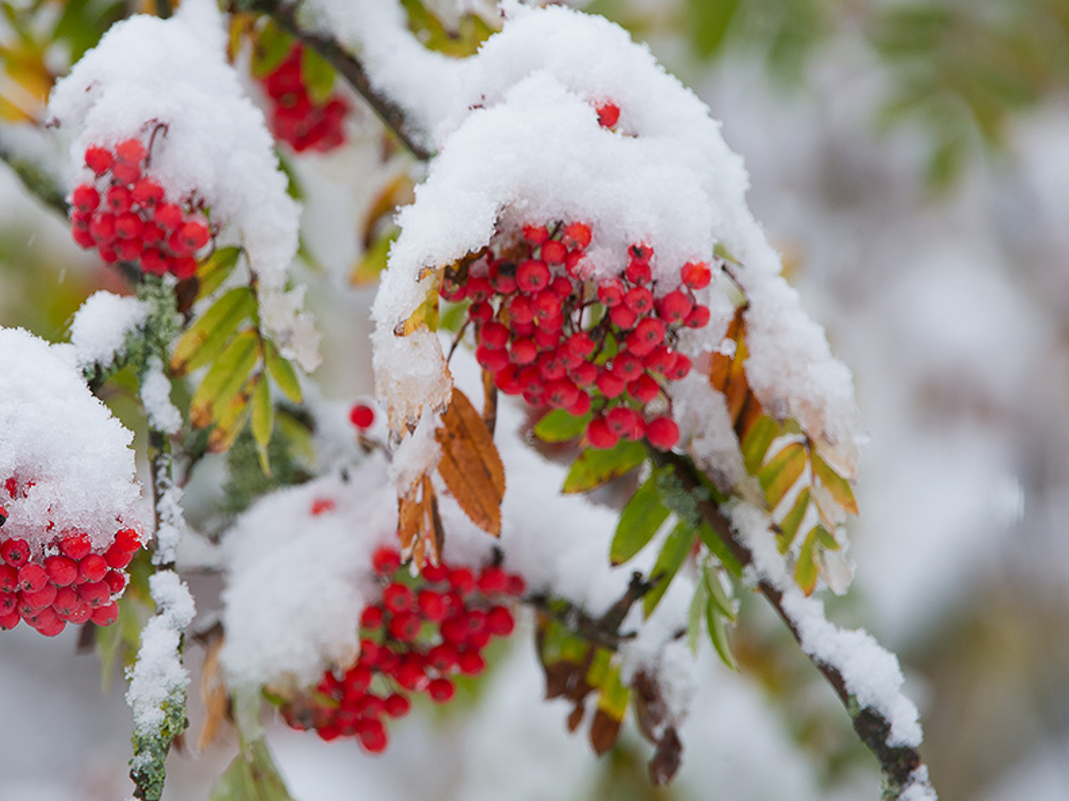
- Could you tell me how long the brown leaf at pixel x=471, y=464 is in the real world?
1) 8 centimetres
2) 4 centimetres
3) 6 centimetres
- 3)
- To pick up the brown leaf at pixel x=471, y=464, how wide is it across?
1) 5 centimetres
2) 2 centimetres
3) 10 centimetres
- 2)
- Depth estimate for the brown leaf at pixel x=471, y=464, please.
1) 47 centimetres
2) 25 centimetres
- 1)
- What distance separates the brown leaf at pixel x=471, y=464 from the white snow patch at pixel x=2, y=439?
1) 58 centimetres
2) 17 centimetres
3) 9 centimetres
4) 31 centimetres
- 2)
